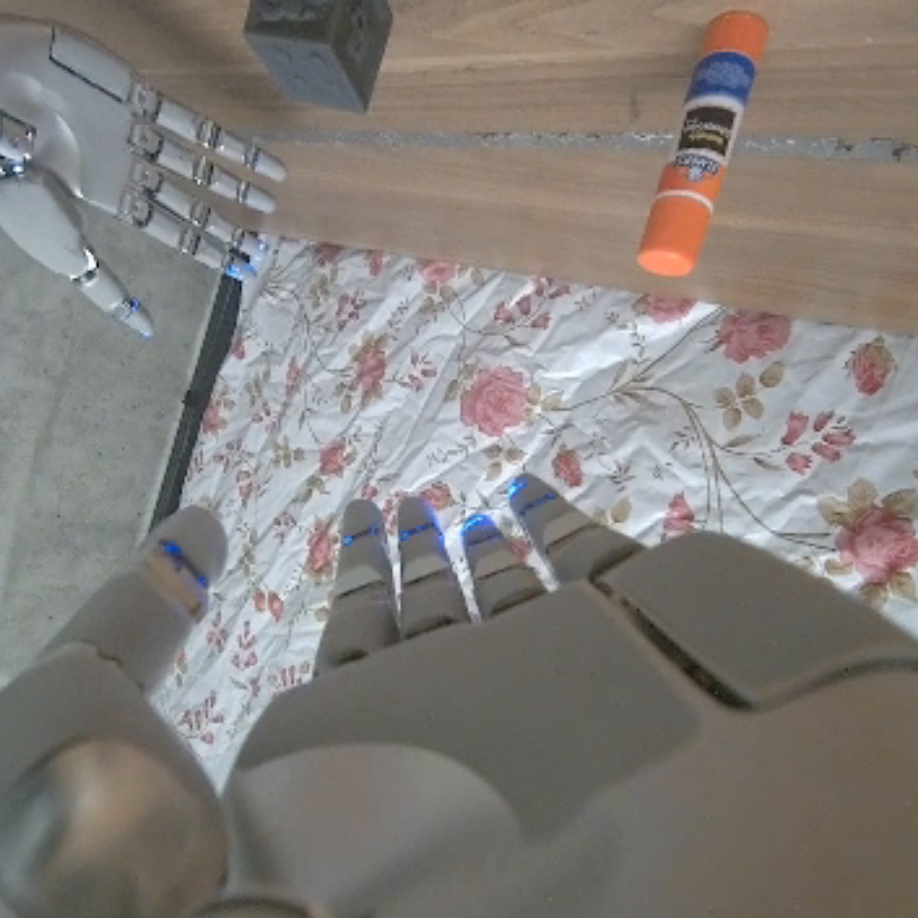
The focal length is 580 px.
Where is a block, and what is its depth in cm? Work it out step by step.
Pixel: (315, 42)
Edge pixels: (258, 57), (383, 57)
Span in the image = 383 - 258 = 125 px
Real span ≈ 7.0 cm
Depth = focal length · real span / span in the image = 580 · 7.0 / 125 = 32.5 cm
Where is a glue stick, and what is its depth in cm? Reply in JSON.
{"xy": [700, 139], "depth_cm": 26.4}
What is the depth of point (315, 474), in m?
0.831
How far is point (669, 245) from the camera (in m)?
0.268
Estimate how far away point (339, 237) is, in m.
0.795
